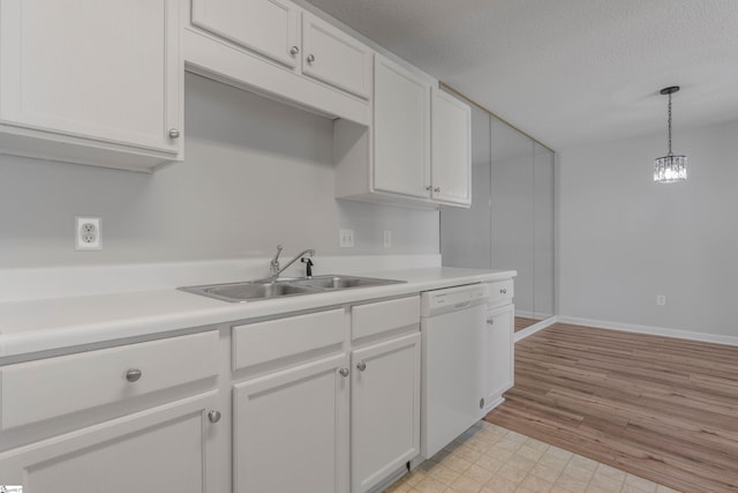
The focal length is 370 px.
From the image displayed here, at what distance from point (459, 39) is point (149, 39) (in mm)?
1820

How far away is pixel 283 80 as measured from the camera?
4.94 ft

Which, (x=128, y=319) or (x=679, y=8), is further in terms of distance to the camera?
(x=679, y=8)

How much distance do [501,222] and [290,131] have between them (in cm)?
267

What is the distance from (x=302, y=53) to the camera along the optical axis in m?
1.57

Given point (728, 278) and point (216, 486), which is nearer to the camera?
point (216, 486)

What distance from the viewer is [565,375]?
9.77ft

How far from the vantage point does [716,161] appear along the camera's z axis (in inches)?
156

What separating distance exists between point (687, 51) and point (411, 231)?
2182 mm

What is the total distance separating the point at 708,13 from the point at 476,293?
6.69 feet

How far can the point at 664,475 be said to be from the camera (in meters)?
1.72

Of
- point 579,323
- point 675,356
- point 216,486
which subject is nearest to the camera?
point 216,486

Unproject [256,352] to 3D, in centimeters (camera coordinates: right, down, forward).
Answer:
(-33, 31, 109)

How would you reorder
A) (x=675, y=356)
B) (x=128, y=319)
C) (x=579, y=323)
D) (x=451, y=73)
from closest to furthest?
(x=128, y=319), (x=451, y=73), (x=675, y=356), (x=579, y=323)

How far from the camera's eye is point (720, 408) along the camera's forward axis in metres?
2.41

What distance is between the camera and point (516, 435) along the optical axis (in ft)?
6.79

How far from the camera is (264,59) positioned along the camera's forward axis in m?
1.44

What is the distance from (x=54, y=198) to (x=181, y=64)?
613 mm

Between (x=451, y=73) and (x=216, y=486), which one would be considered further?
(x=451, y=73)

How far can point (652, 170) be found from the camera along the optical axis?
4293mm

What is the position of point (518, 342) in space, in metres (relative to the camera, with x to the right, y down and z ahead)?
(1.61, 1.03, 3.96)

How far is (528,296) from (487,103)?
91.1 inches

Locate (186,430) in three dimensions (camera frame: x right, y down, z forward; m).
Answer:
(-0.48, 0.48, 0.96)
